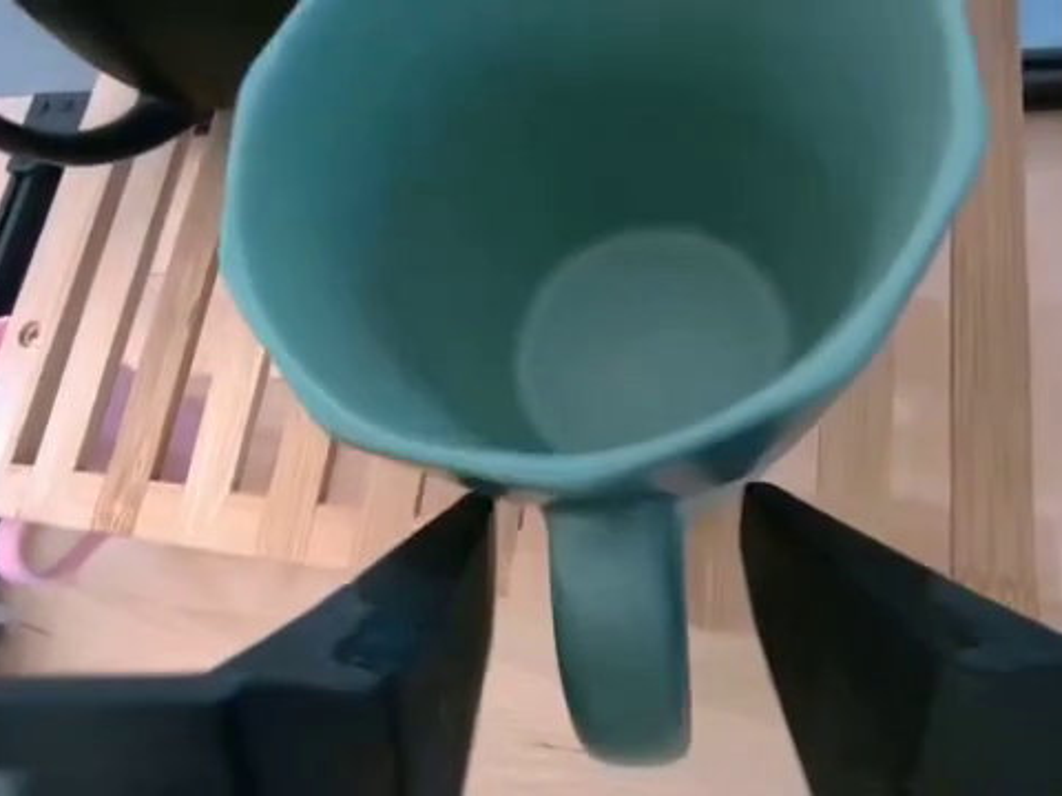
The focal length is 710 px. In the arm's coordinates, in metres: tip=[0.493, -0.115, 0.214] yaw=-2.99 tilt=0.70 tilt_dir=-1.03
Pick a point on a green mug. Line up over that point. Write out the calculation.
Green mug: pixel (598, 288)
Going straight down, the gripper lands at: (620, 516)
Error right in the picture ~ -0.007 m
Error up in the picture ~ 0.046 m
Picture right, in the arm's axes = (cos(yaw), sin(yaw)) = (cos(-2.99), sin(-2.99)) = (-0.989, -0.151)
Picture up, in the arm's axes = (-sin(yaw), cos(yaw)) = (0.151, -0.989)
Move = error right * picture right + error up * picture up = -0.007 * (-0.989, -0.151) + 0.046 * (0.151, -0.989) = (0.014, -0.044) m
New position = tip + move = (0.493, -0.115) + (0.014, -0.044) = (0.507, -0.159) m
Length of the move = sqrt(0.014**2 + (-0.044)**2) = 0.046 m
Lined up before moving (within 0.02 m)? 0.046 >= 0.02, so no
